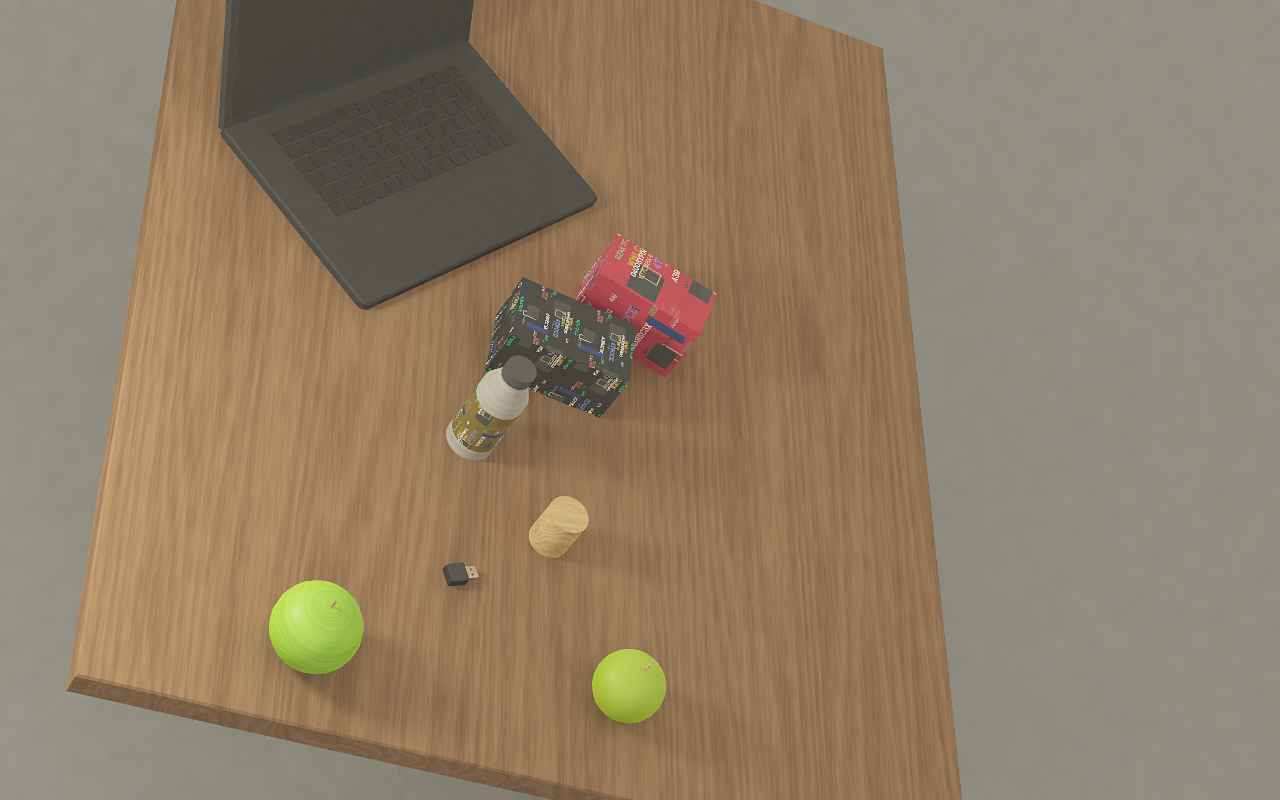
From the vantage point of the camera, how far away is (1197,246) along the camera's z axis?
4.071 meters

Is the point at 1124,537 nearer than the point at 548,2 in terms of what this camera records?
No

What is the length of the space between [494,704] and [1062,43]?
252.3cm

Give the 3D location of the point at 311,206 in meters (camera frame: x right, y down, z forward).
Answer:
(-0.323, -0.190, 2.280)

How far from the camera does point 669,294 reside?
234.3cm

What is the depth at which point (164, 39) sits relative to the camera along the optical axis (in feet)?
10.519

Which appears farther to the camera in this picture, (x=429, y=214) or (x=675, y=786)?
(x=429, y=214)

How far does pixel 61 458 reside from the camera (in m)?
2.750

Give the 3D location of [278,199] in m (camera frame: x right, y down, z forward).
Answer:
(-0.353, -0.196, 2.267)

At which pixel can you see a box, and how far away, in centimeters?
(564, 346), 225.7 centimeters

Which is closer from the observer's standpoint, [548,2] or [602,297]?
[602,297]

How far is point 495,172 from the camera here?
7.959ft

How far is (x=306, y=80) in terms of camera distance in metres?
2.344

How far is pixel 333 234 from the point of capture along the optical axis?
2273 mm

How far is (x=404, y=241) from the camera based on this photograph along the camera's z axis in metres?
2.311

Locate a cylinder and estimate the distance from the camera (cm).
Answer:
[558,527], 215.1 cm

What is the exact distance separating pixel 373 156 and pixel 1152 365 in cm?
185.1

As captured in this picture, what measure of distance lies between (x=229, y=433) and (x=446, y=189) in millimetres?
413

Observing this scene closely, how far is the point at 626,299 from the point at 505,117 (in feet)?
0.928
